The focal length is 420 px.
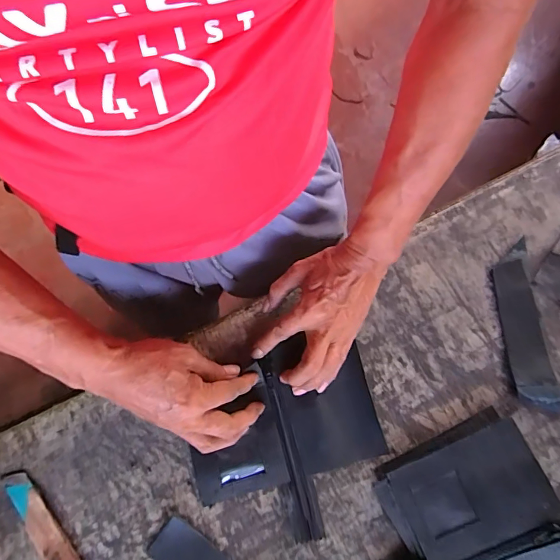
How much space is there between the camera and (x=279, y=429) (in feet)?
1.422

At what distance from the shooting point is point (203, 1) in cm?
18.3

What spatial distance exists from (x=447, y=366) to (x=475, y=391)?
0.036 m

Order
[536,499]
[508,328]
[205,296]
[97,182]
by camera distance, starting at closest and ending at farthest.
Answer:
[97,182], [536,499], [508,328], [205,296]

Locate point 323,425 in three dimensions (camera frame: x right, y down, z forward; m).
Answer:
(0.044, 0.148, 0.434)

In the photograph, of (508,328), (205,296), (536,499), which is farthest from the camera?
(205,296)

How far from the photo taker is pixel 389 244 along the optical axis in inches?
15.55

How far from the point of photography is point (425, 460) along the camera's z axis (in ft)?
1.375

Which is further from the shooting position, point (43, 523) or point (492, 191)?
point (492, 191)

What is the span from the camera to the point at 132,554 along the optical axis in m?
0.412

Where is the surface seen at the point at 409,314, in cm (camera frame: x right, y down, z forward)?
(14.1, 3.6, 45.7)

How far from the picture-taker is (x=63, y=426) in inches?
17.12

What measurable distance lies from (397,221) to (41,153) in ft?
0.919

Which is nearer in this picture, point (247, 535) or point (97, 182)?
point (97, 182)

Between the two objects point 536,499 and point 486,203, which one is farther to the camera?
point 486,203

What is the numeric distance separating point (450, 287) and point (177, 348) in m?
0.299

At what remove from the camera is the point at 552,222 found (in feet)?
1.568

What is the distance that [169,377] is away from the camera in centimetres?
34.9

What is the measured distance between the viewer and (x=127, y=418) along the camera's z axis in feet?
1.431

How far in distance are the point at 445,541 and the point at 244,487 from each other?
19.2 centimetres

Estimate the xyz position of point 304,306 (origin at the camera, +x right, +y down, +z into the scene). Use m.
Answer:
(0.023, 0.025, 0.401)

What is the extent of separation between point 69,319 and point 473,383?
391mm

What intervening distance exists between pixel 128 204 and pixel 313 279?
201 millimetres
